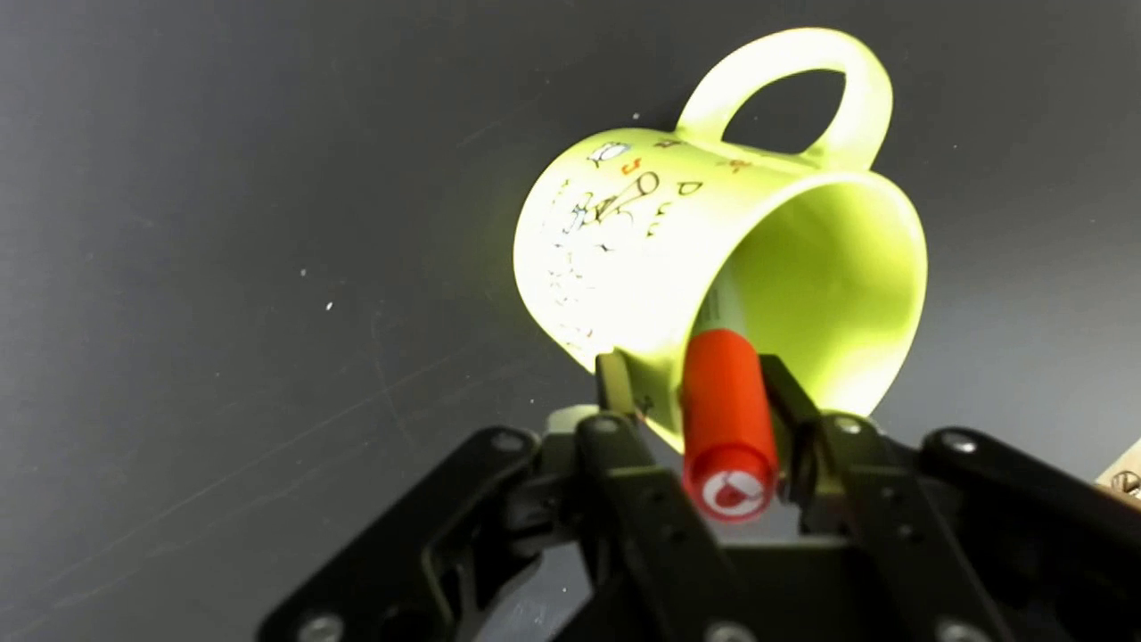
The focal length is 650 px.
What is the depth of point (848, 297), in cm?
19.4
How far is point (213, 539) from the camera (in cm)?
21.7
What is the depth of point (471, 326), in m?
0.23
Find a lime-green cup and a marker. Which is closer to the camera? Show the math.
Lime-green cup: at (615, 258), depth: about 17.3 cm
Marker: at (727, 402), depth: about 14.6 cm
Depths: 14.6 < 17.3
Closer to the camera: marker
